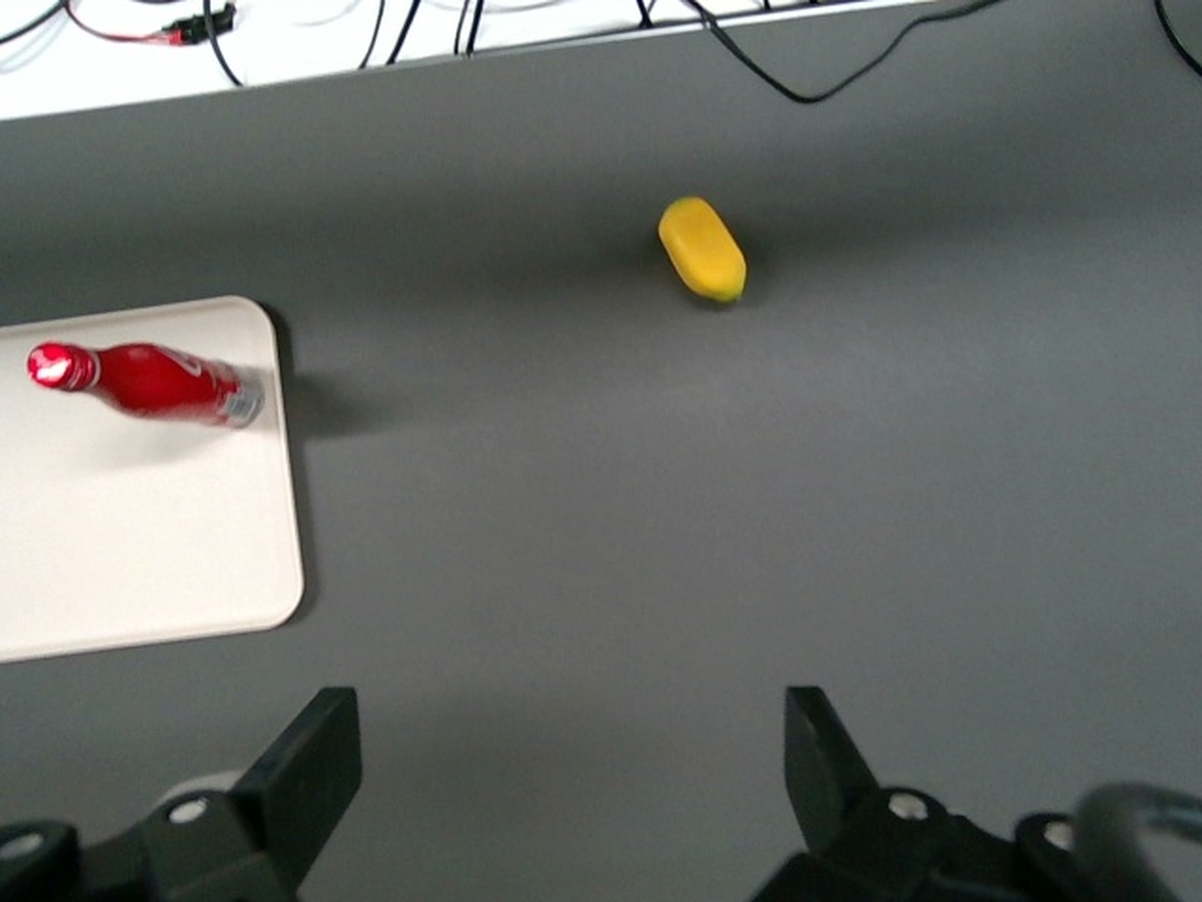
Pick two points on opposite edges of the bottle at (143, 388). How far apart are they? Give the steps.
Physical size ≈ 4.7 cm
Edges: (140, 415), (150, 344)
Apparent size = √((150 - 140)² + (415 - 344)²) = 72 px
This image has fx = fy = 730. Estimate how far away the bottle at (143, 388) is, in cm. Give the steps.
Distance = focal length × physical size / apparent size = 730 × 4.7 / 72 = 47.7 cm
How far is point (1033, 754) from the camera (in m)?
0.57
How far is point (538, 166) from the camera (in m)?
0.59
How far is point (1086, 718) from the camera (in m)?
0.57
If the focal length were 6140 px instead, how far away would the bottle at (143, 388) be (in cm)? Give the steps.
Distance = focal length × physical size / apparent size = 6140 × 4.7 / 72 = 400.8 cm
